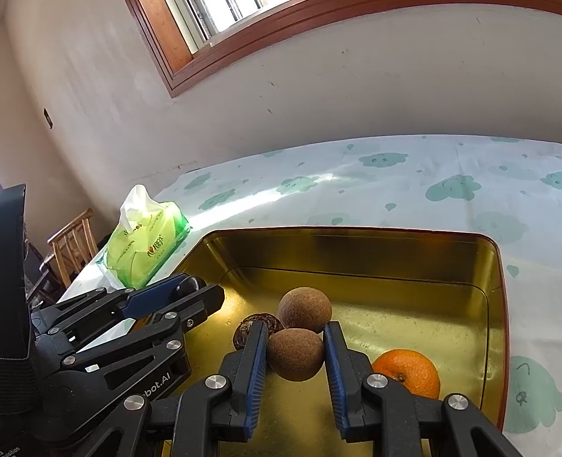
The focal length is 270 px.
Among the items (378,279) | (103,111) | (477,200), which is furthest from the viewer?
(103,111)

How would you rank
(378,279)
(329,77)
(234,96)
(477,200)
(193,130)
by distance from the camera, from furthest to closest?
1. (193,130)
2. (234,96)
3. (329,77)
4. (477,200)
5. (378,279)

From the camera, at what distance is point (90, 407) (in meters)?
0.065

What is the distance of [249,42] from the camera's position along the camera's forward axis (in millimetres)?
515

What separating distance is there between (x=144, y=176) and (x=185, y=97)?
0.631 meters

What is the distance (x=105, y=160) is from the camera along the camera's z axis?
1376 millimetres

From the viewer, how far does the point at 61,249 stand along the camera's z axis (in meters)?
1.067

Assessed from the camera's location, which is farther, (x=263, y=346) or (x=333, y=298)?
(x=333, y=298)

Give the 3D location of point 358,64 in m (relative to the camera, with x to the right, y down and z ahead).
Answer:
(0.144, -0.323, 0.446)

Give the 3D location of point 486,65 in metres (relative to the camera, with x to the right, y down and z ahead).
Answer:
(0.339, -0.295, 0.302)

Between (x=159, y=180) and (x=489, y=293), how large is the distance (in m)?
1.258

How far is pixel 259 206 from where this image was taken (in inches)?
14.30

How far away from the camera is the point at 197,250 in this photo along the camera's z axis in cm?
23.8

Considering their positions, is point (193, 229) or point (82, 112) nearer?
point (193, 229)

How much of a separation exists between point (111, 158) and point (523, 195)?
1.690m

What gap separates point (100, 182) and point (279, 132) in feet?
5.485

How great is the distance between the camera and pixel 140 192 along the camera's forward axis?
324 mm

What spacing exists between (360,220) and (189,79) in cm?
68.8

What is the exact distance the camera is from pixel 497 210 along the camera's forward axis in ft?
0.643

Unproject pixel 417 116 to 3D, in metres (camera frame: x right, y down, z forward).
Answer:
(0.257, -0.222, 0.447)

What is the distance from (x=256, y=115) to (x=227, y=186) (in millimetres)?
285

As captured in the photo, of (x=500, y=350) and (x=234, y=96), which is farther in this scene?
(x=234, y=96)

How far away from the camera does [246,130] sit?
0.709 m
